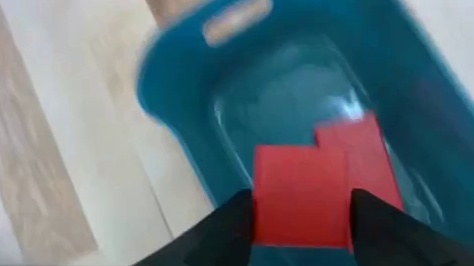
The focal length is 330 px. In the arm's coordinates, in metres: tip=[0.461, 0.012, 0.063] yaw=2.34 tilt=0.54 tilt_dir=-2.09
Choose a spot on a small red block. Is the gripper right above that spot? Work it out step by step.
Small red block: at (302, 207)
Going straight down, the gripper lands at: (301, 204)
Offset right in the picture: about 0.001 m
Offset up in the picture: about 0.000 m
Picture right, in the arm's axes = (cos(yaw), sin(yaw)) = (cos(2.34), sin(2.34)) = (-0.696, 0.718)
Picture up, in the arm's axes = (-sin(yaw), cos(yaw)) = (-0.718, -0.696)
Move = offset right * picture right + offset up * picture up = 0.001 * (-0.696, 0.718) + 0.000 * (-0.718, -0.696) = (-0.001, 0.001) m
Target = tip + move = (0.461, 0.012) + (-0.001, 0.001) = (0.460, 0.013) m
Distance to move = sqrt((-0.001)^2 + 0.001^2) = 0.001 m
Lined up (within 0.02 m)? 0.001 < 0.02, so yes
